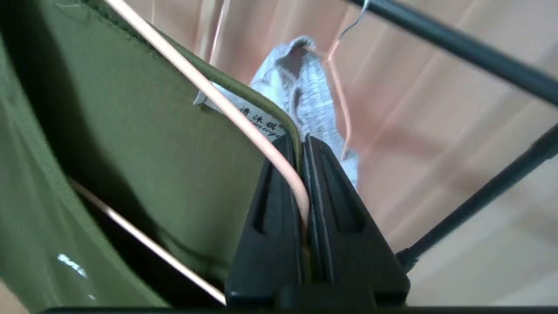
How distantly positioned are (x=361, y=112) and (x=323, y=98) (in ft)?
1.08

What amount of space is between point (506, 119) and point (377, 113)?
9.46 inches

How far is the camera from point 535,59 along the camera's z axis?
0.48 meters

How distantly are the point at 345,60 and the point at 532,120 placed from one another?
0.38 m

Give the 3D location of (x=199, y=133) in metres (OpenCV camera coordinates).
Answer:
(-0.043, -0.013, 0.155)

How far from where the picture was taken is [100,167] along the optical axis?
189mm

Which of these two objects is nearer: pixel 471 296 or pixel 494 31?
pixel 494 31

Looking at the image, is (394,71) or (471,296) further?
(471,296)

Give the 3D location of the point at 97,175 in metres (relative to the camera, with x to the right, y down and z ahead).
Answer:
(-0.123, 0.012, 0.193)

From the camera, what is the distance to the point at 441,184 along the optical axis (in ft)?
2.22

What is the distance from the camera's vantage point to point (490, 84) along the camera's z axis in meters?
0.53

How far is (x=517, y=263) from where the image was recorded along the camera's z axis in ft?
2.34

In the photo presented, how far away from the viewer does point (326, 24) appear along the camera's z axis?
594 millimetres

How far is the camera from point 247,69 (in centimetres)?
72.5

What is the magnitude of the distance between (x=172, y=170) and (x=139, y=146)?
26 mm

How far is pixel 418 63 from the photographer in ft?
1.84

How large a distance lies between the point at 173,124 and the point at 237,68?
611 millimetres

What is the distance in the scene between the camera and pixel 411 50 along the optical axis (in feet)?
1.81

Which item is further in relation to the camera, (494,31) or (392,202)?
(392,202)

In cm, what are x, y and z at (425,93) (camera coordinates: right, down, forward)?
(30.7, -13.4, 58.5)

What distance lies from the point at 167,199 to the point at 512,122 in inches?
25.69
